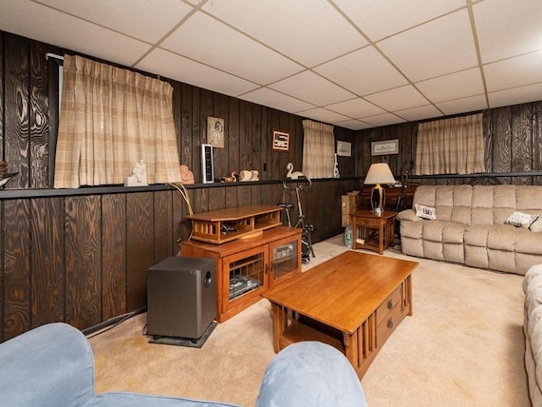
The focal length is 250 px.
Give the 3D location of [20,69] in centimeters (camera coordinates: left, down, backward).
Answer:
(170, -91, -171)

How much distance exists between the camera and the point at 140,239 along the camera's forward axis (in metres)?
2.23

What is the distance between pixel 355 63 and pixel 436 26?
0.65m

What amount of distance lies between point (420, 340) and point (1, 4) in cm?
331

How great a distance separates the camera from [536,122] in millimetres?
3454

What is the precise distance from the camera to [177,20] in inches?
62.8

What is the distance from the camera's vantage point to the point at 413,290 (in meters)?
2.55

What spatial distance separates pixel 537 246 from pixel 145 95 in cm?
432

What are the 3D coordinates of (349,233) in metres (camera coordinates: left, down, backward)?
(-1.33, 0.50, -4.19)

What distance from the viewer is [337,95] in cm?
304

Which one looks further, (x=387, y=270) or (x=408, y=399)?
(x=387, y=270)

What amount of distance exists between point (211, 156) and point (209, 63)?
0.90 m

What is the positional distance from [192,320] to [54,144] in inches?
64.3

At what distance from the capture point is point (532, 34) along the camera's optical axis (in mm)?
1777

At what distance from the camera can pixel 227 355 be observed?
1654 millimetres

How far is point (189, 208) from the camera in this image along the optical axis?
8.31 feet

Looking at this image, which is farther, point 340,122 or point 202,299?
point 340,122

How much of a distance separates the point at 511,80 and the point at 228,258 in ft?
11.3

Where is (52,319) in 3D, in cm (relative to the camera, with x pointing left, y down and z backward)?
(157, 84, -181)

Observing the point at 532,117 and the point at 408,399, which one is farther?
the point at 532,117

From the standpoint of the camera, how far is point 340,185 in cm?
492

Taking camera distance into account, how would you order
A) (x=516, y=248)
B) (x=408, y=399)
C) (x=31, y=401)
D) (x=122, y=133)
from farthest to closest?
(x=516, y=248)
(x=122, y=133)
(x=408, y=399)
(x=31, y=401)

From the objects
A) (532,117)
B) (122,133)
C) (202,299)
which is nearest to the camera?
(202,299)
